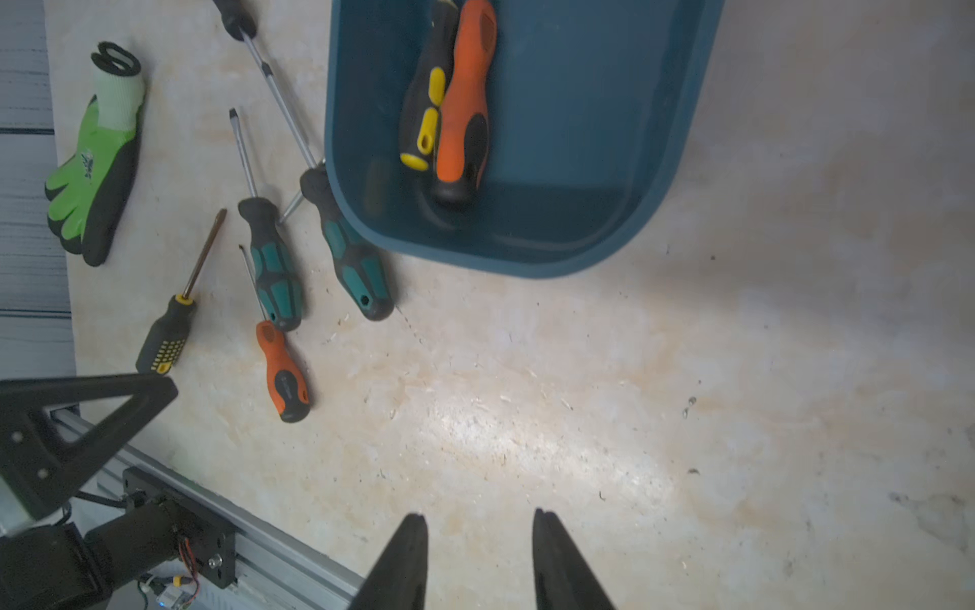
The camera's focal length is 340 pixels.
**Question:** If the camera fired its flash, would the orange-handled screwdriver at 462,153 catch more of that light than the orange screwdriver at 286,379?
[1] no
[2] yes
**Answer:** 2

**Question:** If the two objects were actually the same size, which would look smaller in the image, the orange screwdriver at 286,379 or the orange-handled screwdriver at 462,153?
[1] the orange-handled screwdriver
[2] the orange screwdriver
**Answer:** 2

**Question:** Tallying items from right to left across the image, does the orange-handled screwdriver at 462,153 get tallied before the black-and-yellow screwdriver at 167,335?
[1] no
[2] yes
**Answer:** 2

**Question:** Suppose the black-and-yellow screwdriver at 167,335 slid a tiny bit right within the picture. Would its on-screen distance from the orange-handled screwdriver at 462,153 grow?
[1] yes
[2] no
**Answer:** 2

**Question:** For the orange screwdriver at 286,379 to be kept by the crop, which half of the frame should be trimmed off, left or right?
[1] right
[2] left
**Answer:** 1

